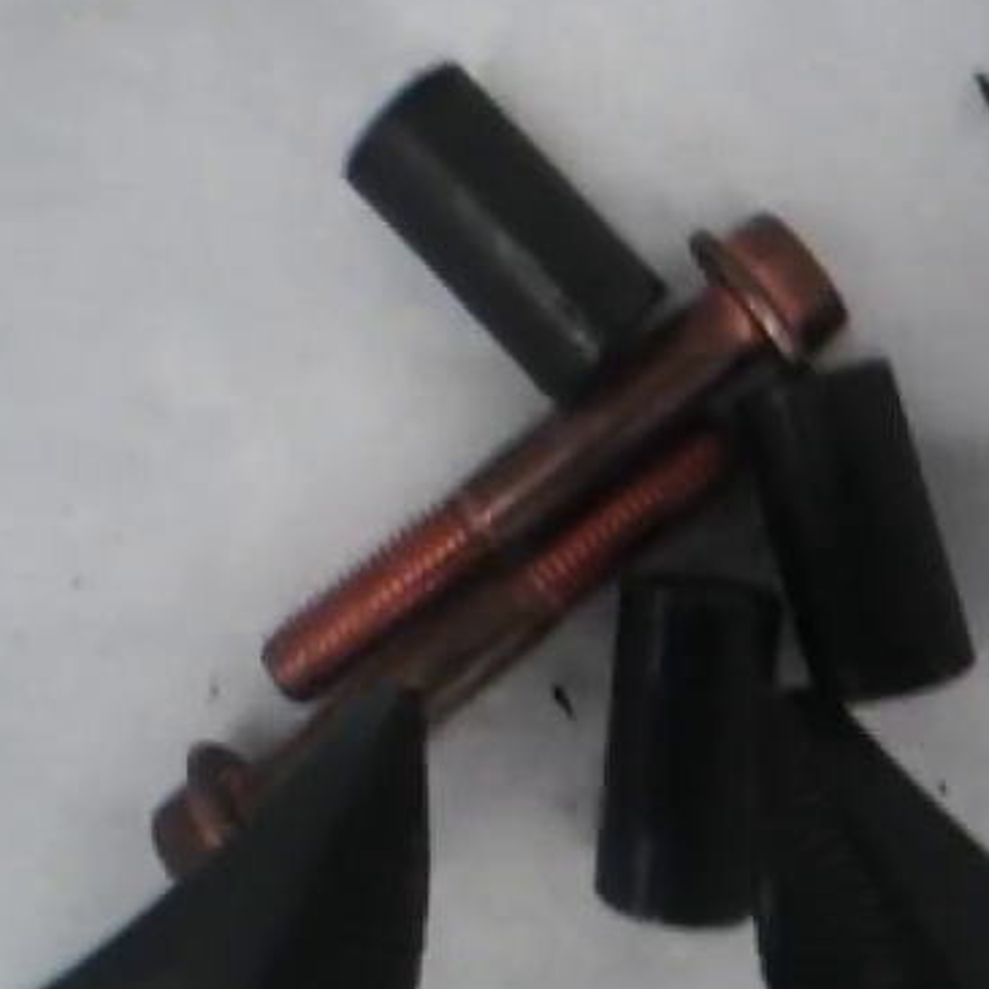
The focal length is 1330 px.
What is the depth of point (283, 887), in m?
0.08
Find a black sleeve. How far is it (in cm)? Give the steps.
Location: (684, 754)
Endpoints: (671, 924), (704, 576)
Apparent size = √((704 − 671)² + (924 − 576)²) = 350 px
True size ≈ 3.6 cm
Distance = focal length × true size / apparent size = 1330 × 3.6 / 350 = 13.7 cm
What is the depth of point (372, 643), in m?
0.15
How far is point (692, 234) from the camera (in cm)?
15.4
